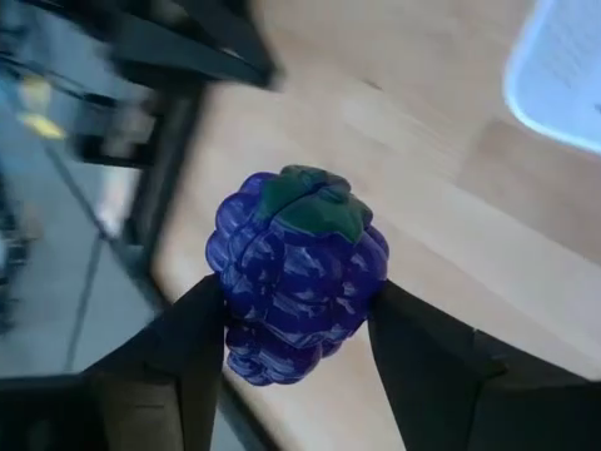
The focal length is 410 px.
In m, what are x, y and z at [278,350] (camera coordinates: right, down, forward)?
(-0.005, 0.028, 0.091)

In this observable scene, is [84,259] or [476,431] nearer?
[476,431]

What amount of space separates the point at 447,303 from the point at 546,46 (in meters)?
0.164

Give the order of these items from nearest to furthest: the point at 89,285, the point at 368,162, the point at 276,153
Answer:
1. the point at 368,162
2. the point at 276,153
3. the point at 89,285

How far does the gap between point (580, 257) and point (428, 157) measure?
0.342 feet

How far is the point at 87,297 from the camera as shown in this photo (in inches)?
97.09

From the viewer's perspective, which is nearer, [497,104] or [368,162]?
[497,104]

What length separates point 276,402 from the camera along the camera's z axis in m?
0.384

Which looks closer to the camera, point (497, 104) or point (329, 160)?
point (497, 104)

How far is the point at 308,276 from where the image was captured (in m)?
0.084

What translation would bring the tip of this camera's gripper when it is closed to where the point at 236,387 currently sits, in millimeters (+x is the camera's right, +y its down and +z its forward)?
(-69, 150, 309)

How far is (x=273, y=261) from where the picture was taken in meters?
0.085

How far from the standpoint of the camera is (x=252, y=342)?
3.58 inches

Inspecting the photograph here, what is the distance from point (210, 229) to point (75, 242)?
251.7cm

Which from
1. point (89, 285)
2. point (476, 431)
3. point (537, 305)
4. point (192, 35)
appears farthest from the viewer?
point (89, 285)

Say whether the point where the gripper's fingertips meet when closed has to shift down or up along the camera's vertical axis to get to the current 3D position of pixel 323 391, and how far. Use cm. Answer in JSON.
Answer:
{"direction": "down", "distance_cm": 12.2}

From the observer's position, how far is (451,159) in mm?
273

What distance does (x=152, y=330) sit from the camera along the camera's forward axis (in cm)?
7.3

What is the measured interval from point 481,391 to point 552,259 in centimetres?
21.3

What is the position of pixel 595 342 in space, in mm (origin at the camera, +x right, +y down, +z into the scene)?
(158, 63, 230)

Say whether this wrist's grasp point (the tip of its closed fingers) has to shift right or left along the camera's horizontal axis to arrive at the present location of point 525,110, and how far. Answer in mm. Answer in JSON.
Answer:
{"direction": "right", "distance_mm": 91}

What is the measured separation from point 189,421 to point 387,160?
26.2cm

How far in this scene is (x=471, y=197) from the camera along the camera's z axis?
0.874 feet

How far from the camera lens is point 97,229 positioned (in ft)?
7.610

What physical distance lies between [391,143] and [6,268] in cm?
392.3

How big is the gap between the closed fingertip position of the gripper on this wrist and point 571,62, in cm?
16.8

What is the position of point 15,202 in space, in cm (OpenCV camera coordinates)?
(-244.4, -19.9, 327.0)
